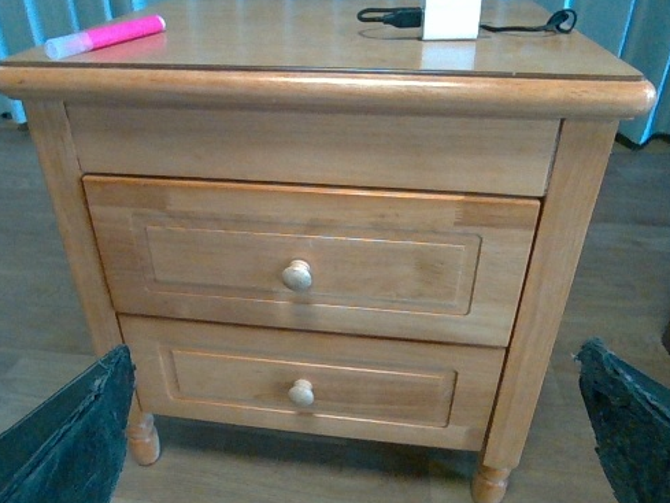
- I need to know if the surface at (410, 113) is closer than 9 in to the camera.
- No.
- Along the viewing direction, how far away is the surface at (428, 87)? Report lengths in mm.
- Roughly 369 mm.
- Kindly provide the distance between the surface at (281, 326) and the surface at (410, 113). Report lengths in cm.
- The distance is about 23.5 cm.
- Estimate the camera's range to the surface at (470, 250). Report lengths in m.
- Depth: 0.444 m.
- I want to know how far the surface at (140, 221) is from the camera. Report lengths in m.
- It's 0.465 m away.
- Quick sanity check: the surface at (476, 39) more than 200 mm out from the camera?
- Yes.
